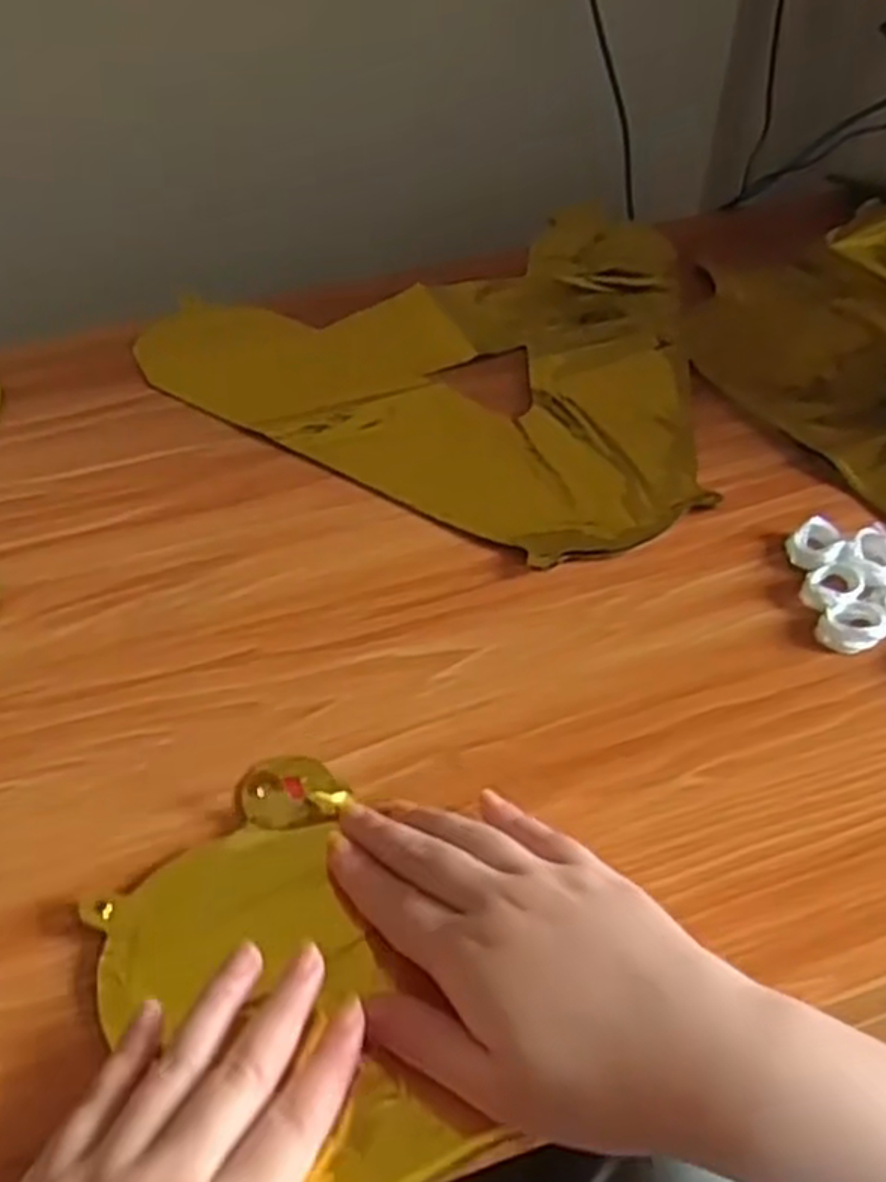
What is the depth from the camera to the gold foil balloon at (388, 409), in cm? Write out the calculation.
Edge pixels: (148, 383), (675, 251)
True size parallel to the image plane: about 36.3 cm
Apparent size = sqrt((675 - 148)^2 + (383 - 251)^2) = 543 px
Focal length: about 1000 px
Distance from the camera = focal length * true size / apparent size = 1000 * 36.3 / 543 = 66.9 cm
